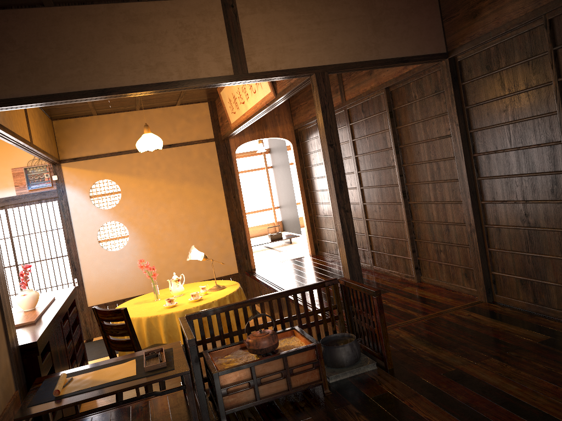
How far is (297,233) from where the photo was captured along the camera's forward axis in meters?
10.9

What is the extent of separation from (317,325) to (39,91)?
2.42 metres

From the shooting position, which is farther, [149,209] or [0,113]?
[149,209]

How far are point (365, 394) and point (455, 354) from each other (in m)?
0.72

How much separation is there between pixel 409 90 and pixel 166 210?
3.96m

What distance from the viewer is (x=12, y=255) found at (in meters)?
8.17

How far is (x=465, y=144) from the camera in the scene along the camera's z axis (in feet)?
12.9

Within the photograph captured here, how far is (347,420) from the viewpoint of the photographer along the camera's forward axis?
2500 mm

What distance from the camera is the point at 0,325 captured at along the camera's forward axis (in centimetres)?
282

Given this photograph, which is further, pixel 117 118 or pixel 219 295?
pixel 117 118

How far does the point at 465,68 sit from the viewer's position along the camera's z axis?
3.82 meters

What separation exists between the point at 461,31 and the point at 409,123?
3.69 ft

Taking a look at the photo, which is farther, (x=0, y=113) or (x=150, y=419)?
(x=0, y=113)

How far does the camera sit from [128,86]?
3172 mm

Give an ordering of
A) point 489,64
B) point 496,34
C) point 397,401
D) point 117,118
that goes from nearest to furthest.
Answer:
point 397,401, point 496,34, point 489,64, point 117,118

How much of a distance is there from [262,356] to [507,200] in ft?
7.06

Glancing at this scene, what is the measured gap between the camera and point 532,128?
331 cm

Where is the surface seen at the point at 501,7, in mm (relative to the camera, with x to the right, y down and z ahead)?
(1493, -1283, 3297)

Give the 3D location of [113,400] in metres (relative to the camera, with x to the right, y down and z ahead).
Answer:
(-1.51, 1.85, 4.40)

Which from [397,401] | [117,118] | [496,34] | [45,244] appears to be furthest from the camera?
[45,244]

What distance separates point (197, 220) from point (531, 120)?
492 cm

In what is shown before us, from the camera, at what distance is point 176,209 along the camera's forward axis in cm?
707

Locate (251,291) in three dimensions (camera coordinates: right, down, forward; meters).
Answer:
(-0.43, 1.40, 7.15)
